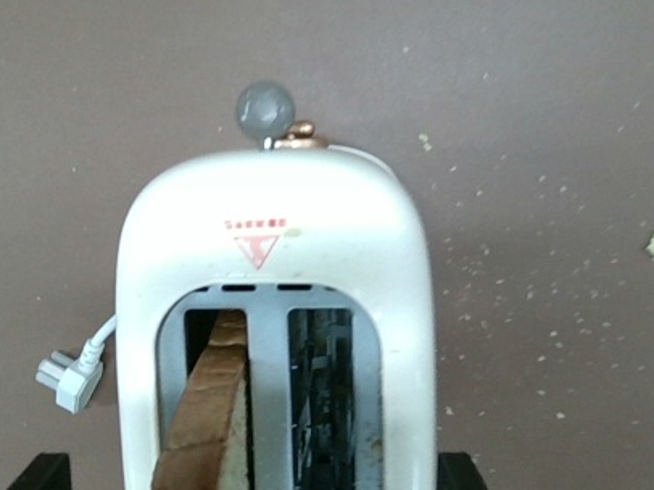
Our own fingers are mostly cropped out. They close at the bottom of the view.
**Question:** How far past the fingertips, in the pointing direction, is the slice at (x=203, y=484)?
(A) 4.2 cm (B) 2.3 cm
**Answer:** (B)

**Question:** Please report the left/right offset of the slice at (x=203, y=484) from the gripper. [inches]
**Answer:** Left: 0.7 in

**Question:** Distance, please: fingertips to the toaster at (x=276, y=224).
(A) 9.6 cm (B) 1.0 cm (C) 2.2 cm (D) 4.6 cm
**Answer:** (A)

